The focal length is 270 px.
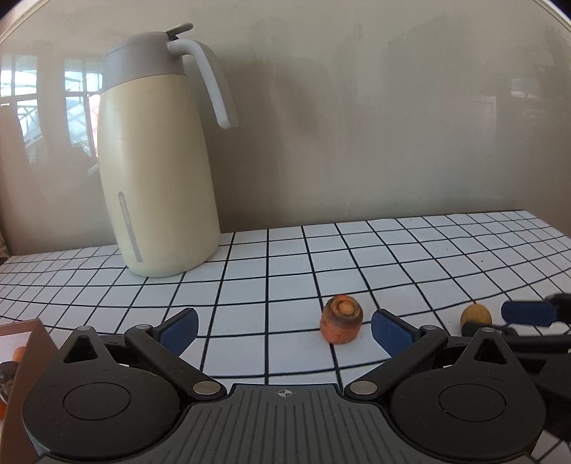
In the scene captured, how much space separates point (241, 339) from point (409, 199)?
0.341 meters

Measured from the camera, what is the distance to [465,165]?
36.9 cm

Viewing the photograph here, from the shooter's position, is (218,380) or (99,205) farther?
(99,205)

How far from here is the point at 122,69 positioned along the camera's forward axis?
0.606 ft

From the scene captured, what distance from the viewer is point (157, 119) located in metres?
0.216

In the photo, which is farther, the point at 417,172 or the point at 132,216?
the point at 417,172

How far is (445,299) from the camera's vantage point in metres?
0.208

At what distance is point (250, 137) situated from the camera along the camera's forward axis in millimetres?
348

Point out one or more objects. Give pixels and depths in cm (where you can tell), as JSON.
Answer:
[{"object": "glossy wall", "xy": [374, 125], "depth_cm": 34.4}, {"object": "cream thermos jug", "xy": [156, 171], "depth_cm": 23.1}, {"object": "box", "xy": [26, 341]}, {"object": "table", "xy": [410, 250], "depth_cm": 29.1}]

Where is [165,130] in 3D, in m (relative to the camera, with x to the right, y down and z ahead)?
(-0.117, -0.113, 0.224)

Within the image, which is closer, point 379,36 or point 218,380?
point 218,380

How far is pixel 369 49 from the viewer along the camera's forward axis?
0.292 m

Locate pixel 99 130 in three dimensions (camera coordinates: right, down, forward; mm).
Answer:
(-202, -126, 217)

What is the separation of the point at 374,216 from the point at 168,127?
31.9cm

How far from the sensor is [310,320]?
0.683 ft

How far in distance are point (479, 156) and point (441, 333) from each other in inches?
17.32

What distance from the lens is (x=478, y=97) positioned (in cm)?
31.5

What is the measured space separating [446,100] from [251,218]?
14.55 inches
